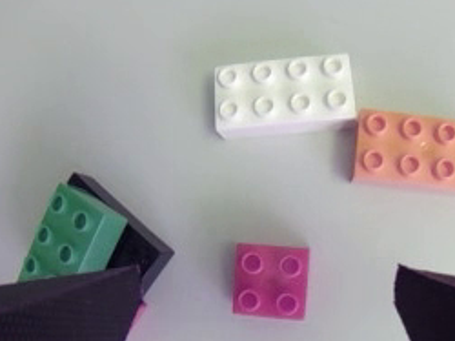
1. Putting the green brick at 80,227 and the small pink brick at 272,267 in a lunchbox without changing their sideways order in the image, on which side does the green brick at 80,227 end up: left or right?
Left
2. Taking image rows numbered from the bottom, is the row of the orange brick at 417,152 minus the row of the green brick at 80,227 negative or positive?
Positive
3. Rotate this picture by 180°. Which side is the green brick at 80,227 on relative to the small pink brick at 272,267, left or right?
Right
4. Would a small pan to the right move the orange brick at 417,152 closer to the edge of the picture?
No
